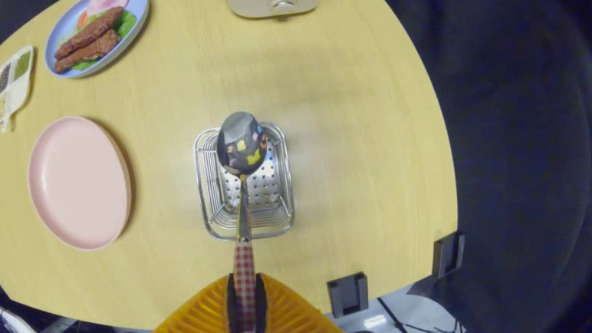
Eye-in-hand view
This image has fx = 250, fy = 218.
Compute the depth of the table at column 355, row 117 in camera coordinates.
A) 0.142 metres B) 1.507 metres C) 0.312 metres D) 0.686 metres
C

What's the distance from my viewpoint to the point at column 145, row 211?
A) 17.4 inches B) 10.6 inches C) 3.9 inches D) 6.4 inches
B

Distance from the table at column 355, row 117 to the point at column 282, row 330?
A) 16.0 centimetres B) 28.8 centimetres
B

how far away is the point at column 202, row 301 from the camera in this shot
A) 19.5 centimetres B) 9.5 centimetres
B

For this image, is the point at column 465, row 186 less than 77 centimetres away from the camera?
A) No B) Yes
B

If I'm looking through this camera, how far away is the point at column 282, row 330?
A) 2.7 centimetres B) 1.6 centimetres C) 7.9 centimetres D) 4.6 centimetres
C

